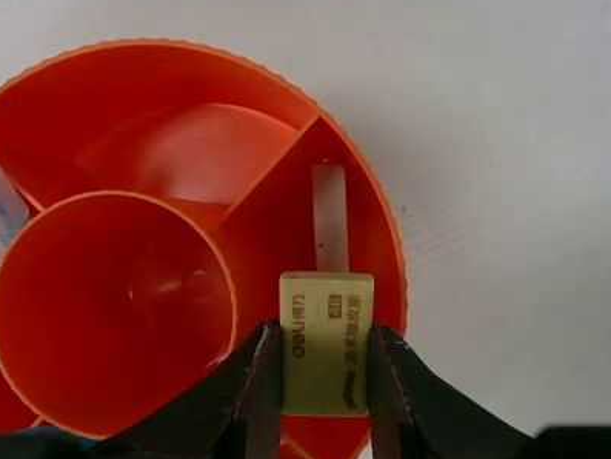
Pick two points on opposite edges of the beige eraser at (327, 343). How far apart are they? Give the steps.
True size ≈ 3.4 cm
Opposite edges: (327, 273), (327, 415)
Size in pixels = 415 - 273 = 142 px
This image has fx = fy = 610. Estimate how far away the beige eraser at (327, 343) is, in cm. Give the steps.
Depth = focal length * true size / size in pixels = 610 * 3.4 / 142 = 14.6 cm
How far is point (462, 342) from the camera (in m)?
0.261
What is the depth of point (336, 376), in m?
0.145
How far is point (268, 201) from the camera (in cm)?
17.9
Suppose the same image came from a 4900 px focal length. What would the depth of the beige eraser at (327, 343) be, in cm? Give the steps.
Depth = focal length * true size / size in pixels = 4900 * 3.4 / 142 = 117.3 cm
